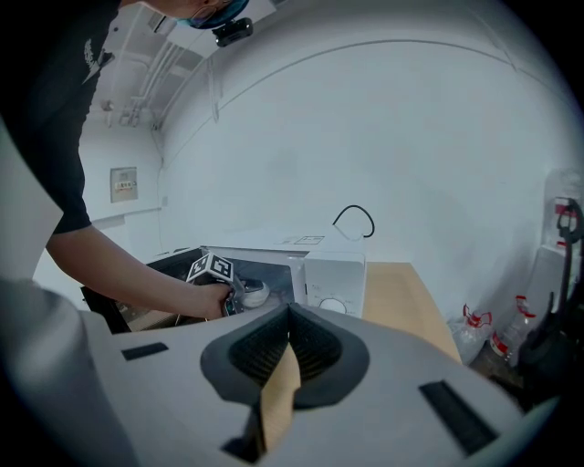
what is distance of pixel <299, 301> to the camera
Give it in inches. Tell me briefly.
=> From the lens, pixel <299, 301> is about 9.5 inches away.
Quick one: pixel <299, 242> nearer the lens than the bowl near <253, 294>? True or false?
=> true
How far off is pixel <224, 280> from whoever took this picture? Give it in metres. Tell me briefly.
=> Along the camera's viewing axis, pixel <224, 280> is 0.269 metres out.
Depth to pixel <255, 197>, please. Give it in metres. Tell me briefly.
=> Measured from the camera, pixel <255, 197> is 0.895 metres away.
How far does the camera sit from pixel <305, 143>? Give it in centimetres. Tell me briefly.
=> Looking through the camera, pixel <305, 143> is about 68.4 centimetres away.
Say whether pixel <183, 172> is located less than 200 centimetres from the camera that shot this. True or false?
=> true
